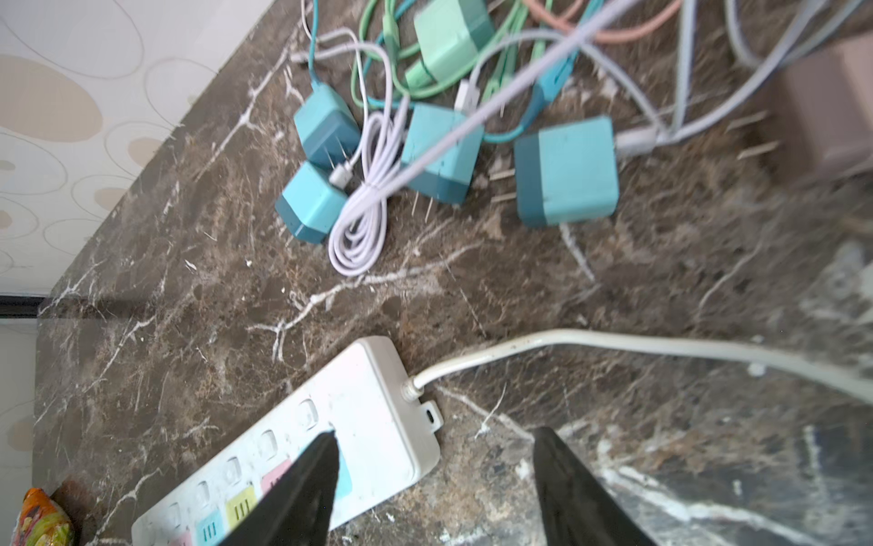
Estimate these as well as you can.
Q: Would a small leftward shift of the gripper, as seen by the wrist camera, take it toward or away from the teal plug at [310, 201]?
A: toward
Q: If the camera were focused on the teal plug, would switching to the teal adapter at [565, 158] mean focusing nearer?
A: yes
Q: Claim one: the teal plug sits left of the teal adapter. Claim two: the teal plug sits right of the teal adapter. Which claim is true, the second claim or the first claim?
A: the first claim
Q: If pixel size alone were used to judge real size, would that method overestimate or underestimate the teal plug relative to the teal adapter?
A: underestimate
